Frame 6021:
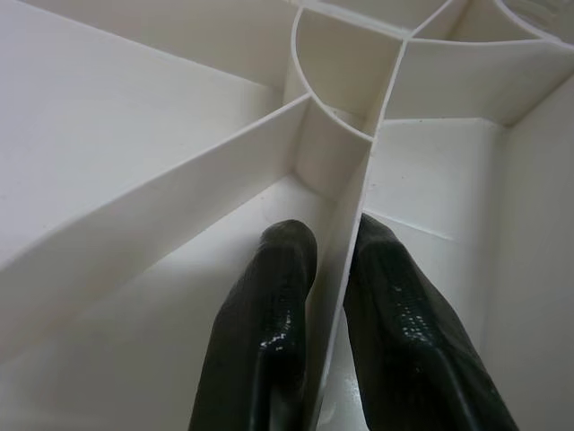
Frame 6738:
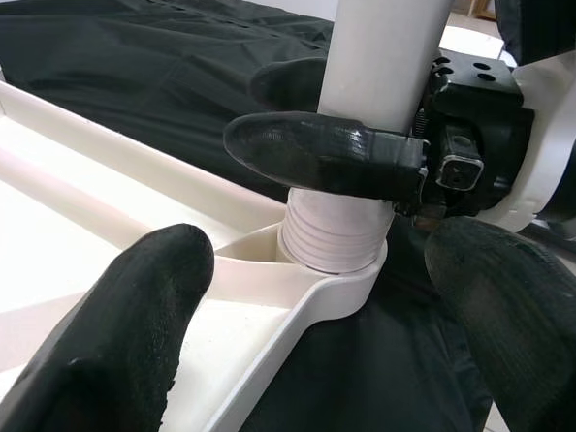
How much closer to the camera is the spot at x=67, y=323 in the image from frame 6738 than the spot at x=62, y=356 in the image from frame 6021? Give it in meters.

0.034m

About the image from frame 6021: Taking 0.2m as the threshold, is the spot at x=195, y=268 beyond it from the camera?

no

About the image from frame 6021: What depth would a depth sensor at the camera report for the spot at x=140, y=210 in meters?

0.088m

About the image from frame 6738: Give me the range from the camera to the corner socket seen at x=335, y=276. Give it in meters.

0.182m

